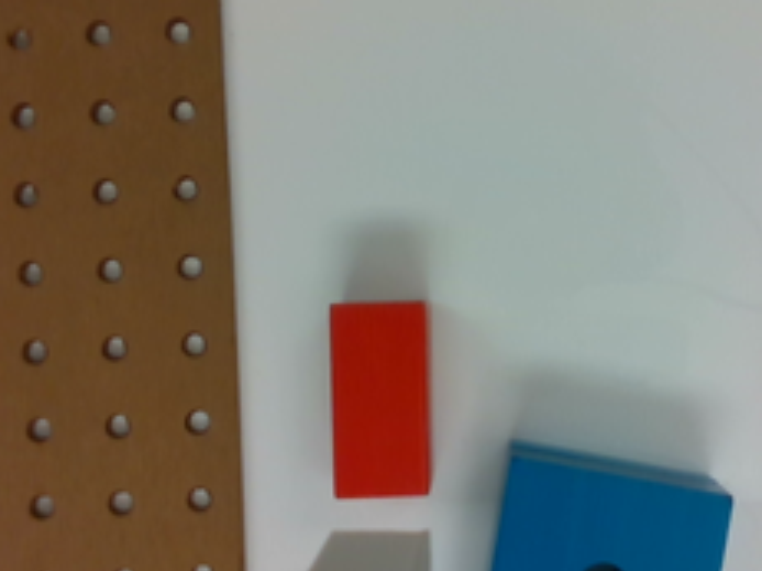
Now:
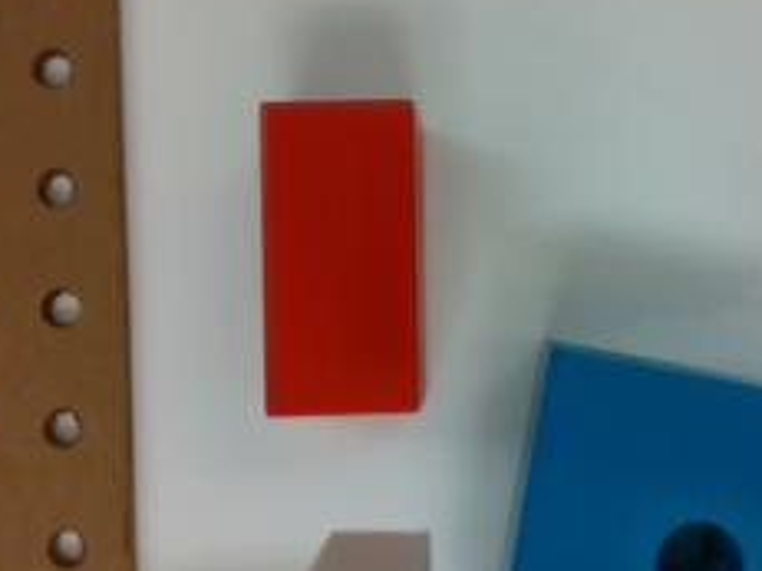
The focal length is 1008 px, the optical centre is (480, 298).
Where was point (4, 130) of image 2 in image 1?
[159, 307]
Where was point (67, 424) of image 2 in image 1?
[201, 496]
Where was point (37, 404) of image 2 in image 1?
[182, 484]
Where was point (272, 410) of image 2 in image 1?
[338, 495]
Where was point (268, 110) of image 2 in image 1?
[334, 309]
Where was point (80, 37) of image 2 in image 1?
[208, 246]
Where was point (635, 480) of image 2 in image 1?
[562, 537]
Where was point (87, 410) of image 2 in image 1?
[215, 487]
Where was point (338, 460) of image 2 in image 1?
[376, 518]
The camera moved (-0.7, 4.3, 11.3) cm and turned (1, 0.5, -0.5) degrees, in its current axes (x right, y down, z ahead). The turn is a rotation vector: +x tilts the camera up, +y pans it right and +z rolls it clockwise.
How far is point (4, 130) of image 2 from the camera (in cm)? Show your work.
In image 1: (159, 307)
Lens distortion: small
Corrected for the turn = (159, 307) rotated by (-1, -0.5, 0.5) degrees = (149, 322)
Disparity in y = 322 - 130 = 192 px
Pixels from centre = 322 - 298 = 24 px
Depth = (focal length * move down - pixels from centre * move ahead) / disparity = (1008 * 4.3 - 24 * 11.3) / 192 = (4334.4 - 271.2) / 192 = 4063.2 / 192 = 21.2 cm
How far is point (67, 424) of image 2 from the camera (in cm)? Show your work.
In image 1: (201, 496)
Lens distortion: small
Corrected for the turn = (201, 496) rotated by (-1, -0.5, 0.5) degrees = (189, 512)
Disparity in x = 189 - 67 = 122 px
Pixels from centre = 189 - 480 = -291 px
Depth = (focal length * move right - pixels from centre * move ahead) / disparity = (1008 * (-0.7) - (-291) * 11.3) / 122 = (-705.6 - (-3288.3)) / 122 = 2582.7 / 122 = 21.2 cm
